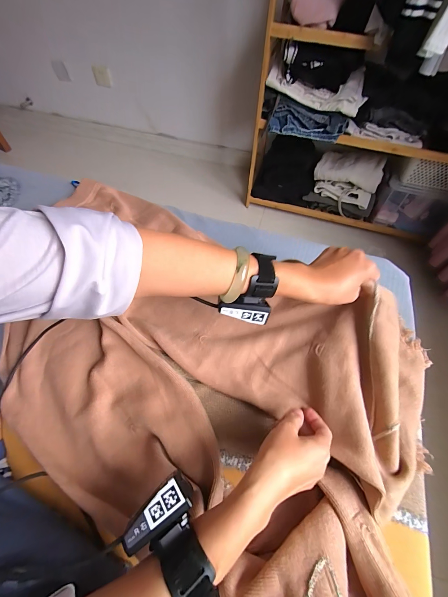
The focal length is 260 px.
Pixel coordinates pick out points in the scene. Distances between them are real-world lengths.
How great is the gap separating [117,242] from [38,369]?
34.7cm

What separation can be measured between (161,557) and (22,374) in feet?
1.171

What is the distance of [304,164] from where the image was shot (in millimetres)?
1268

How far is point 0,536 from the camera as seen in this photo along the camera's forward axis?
0.290 meters

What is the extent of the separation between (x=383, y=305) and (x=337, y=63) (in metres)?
0.926

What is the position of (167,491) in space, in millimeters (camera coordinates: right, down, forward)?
(-54, 186, 254)

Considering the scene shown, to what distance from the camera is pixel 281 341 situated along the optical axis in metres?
0.436

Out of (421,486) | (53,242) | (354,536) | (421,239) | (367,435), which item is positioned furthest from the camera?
(421,239)

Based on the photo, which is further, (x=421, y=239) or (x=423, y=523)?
(x=421, y=239)

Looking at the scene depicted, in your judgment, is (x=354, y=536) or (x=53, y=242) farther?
(x=354, y=536)

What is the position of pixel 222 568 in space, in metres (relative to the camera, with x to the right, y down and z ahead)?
(-0.002, 0.232, 0.226)

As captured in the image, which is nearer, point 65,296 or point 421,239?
point 65,296

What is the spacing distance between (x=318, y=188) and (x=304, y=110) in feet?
1.218

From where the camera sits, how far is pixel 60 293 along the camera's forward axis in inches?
8.38

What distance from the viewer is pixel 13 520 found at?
305mm

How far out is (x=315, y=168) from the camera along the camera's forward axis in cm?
125.7

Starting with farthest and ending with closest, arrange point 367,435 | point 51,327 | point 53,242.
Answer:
point 51,327, point 367,435, point 53,242

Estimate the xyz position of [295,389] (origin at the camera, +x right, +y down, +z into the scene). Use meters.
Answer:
(0.109, 0.138, 0.399)

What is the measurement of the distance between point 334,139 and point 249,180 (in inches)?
18.33

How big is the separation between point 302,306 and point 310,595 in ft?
1.109

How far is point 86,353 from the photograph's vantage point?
0.455m

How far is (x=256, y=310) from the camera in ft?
1.138

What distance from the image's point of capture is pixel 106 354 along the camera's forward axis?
1.405 feet
